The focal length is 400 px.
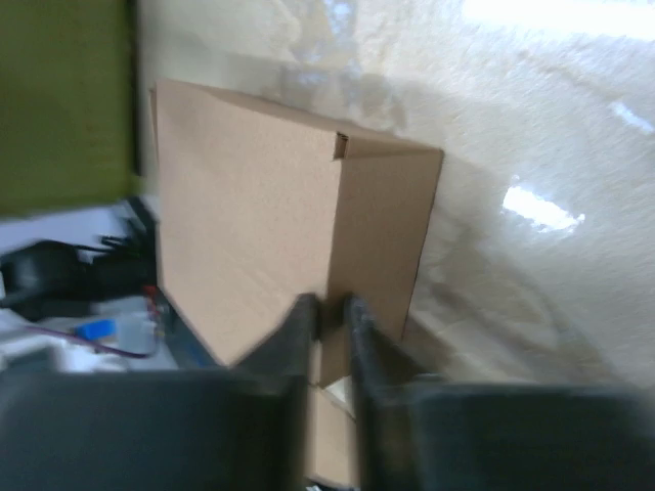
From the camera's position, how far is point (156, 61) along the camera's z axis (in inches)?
15.26

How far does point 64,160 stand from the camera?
0.431 m

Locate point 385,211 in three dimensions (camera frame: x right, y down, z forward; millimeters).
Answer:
(17, -14, 137)

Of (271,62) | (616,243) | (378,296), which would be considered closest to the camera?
(616,243)

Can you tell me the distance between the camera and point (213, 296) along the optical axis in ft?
0.680

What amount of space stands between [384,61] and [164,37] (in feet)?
0.935

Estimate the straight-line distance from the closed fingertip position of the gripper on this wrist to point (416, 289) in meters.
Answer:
0.043

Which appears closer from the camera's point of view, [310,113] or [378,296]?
[378,296]

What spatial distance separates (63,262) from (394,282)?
1.429 ft

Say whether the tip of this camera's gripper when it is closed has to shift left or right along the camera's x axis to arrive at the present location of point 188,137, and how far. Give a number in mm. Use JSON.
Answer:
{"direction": "left", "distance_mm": 71}

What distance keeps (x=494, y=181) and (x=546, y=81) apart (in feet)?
0.109

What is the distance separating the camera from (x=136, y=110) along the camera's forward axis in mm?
468

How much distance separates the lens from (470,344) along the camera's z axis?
0.156 meters

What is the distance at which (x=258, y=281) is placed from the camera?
0.166 m

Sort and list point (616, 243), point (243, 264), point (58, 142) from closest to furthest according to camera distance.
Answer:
point (616, 243) < point (243, 264) < point (58, 142)

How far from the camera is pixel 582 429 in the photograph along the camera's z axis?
3.1 centimetres

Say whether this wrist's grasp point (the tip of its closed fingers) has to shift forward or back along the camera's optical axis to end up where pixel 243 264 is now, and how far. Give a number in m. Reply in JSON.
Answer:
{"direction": "forward", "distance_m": 0.025}

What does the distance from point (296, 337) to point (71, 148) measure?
45.0 cm

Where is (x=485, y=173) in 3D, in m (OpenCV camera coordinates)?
(0.052, -0.027, 0.138)

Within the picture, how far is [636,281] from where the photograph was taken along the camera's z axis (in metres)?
0.109

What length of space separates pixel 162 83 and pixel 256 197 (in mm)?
113

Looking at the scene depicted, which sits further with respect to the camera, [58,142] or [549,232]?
[58,142]

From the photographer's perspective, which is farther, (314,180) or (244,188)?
(244,188)

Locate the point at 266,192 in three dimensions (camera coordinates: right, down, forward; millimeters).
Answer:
(-25, -22, 149)

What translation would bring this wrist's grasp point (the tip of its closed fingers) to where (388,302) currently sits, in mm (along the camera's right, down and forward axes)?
(23, 3, 13)

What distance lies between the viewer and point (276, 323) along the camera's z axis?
0.355 ft

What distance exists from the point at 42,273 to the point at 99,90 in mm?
204
